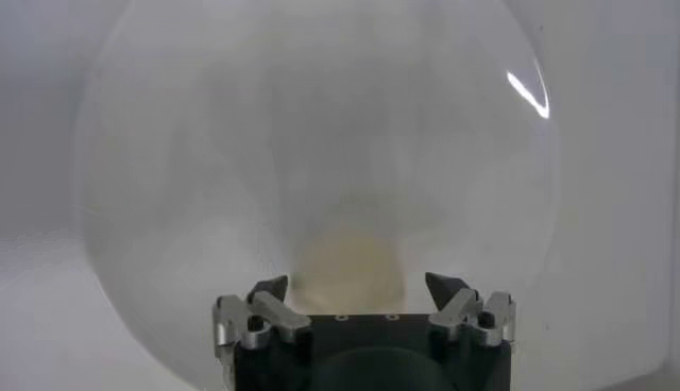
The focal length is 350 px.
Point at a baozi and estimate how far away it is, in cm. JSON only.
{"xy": [345, 260], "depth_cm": 24.5}
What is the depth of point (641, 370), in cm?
34.1
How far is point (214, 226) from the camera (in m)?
0.221
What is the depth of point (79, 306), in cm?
21.0
